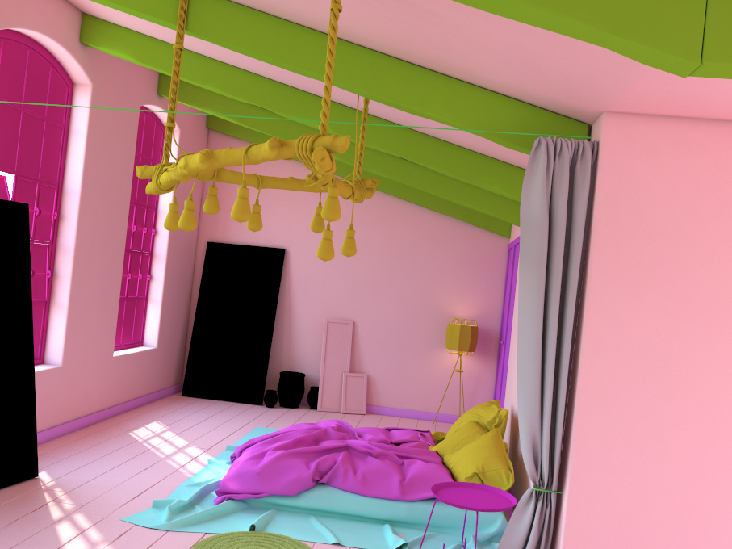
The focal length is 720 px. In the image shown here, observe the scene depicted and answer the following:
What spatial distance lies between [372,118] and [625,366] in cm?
349

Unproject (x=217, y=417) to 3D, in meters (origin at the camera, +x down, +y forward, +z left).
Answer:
(1.76, 8.82, 1.82)

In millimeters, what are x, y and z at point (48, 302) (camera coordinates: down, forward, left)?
(276, 7140, 3151)

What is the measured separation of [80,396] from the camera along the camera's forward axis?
7.56m

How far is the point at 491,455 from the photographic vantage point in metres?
5.77

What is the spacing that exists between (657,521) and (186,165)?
321cm

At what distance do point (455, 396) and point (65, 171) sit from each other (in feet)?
19.0

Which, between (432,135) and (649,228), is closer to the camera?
(649,228)

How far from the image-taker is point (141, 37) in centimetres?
678

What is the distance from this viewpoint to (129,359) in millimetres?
8651

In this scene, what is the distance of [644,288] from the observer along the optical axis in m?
3.95

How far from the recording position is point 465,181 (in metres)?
6.47

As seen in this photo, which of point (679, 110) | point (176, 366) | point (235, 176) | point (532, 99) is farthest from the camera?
point (176, 366)

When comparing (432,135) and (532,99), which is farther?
(432,135)

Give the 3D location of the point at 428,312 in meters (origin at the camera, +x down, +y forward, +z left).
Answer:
(0.54, 10.09, -0.89)

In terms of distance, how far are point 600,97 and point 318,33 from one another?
182 cm

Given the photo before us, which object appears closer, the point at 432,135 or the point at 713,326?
the point at 713,326

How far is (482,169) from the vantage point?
6383 mm

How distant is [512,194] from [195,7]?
3115 millimetres

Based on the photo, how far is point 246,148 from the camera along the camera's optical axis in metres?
3.61

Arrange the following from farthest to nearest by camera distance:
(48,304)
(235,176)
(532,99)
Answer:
(48,304) > (235,176) > (532,99)

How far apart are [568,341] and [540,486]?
2.89 feet

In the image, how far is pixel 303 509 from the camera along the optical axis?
5.60m
